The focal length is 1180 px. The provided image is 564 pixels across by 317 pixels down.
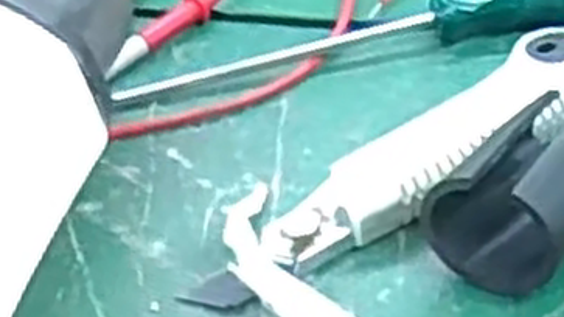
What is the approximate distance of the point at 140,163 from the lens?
42.8 cm

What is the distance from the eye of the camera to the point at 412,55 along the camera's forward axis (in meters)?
0.464

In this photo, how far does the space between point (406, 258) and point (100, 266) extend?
0.325 feet

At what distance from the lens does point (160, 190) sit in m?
0.416

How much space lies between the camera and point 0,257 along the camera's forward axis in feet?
1.191

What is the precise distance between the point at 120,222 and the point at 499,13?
0.172 m

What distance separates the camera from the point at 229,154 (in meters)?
0.429

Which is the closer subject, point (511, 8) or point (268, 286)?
point (268, 286)

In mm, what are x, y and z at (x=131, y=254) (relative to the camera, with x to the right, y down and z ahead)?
(-49, 31, 391)

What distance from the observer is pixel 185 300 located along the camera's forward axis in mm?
370

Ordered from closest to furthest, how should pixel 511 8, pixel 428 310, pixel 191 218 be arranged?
pixel 428 310, pixel 191 218, pixel 511 8

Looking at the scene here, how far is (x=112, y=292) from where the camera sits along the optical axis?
376 millimetres

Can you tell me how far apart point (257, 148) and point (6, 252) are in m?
0.104

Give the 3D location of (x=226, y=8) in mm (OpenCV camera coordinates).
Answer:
(-24, -64, 509)

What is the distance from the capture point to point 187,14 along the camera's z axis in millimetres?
489

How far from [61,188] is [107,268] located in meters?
0.030

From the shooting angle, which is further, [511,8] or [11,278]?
[511,8]

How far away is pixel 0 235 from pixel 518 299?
0.521 feet

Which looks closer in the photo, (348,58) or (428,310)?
(428,310)

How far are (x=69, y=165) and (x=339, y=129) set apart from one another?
0.338ft

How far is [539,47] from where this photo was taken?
42.9 cm

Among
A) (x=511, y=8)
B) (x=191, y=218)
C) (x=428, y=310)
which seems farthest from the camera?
(x=511, y=8)

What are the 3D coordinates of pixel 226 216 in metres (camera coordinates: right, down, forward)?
(-0.019, 0.020, 0.399)
